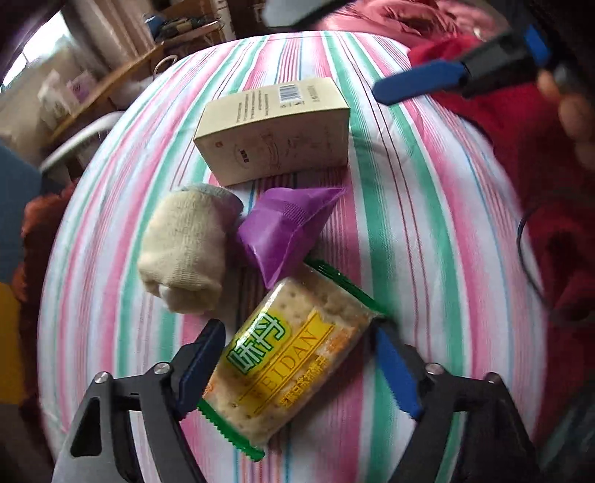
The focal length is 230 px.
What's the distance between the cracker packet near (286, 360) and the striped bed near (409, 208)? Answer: About 12.6 cm
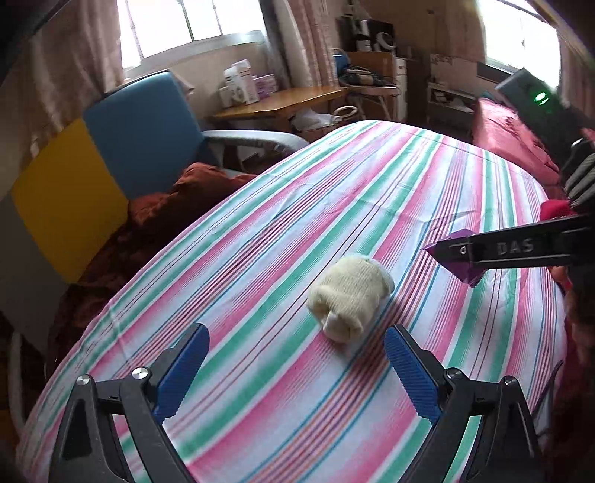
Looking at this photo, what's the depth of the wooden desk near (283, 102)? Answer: About 76.5 cm
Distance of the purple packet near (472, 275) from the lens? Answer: About 13.3 cm
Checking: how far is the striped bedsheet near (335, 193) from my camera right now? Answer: About 32.0 cm
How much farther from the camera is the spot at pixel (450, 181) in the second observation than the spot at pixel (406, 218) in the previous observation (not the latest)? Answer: 16.4 cm
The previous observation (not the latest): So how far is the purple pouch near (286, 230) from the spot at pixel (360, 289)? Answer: About 5.5 cm
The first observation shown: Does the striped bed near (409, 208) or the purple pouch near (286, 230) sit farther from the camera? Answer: The striped bed
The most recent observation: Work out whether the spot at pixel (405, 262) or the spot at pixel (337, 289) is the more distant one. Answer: The spot at pixel (405, 262)
